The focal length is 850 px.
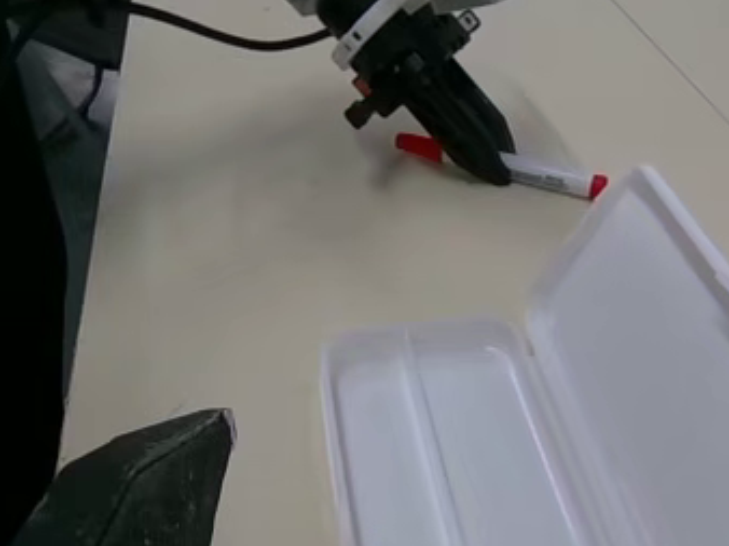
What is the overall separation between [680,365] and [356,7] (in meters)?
0.26

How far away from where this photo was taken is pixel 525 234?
431 mm

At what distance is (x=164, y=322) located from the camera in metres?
0.38

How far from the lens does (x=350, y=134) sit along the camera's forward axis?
1.650 feet

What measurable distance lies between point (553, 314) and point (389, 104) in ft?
0.53

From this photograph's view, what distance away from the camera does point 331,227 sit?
43.4 centimetres

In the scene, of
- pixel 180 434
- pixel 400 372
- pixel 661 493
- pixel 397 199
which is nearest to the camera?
pixel 180 434

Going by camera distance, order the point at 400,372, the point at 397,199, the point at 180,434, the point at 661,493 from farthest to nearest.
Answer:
the point at 397,199 → the point at 400,372 → the point at 661,493 → the point at 180,434

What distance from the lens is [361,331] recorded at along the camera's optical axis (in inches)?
14.36

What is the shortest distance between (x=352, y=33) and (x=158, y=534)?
0.39 metres

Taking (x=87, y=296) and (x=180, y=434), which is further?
(x=87, y=296)

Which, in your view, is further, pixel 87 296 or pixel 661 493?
pixel 87 296

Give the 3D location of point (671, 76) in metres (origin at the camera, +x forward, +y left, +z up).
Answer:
(0.577, -0.211, 0.135)

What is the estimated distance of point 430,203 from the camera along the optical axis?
45.0cm

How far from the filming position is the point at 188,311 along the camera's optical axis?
1.273ft

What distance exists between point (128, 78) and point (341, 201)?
188 mm

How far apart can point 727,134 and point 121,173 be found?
1.170 ft

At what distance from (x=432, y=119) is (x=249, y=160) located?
10.4 centimetres

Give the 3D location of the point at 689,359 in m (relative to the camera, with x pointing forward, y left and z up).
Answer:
(0.269, -0.106, -0.028)

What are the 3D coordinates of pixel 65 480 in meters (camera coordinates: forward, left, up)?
(0.078, 0.027, -0.019)

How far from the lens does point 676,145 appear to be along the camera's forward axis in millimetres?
507

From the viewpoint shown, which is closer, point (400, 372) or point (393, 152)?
point (400, 372)

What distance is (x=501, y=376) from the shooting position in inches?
13.72
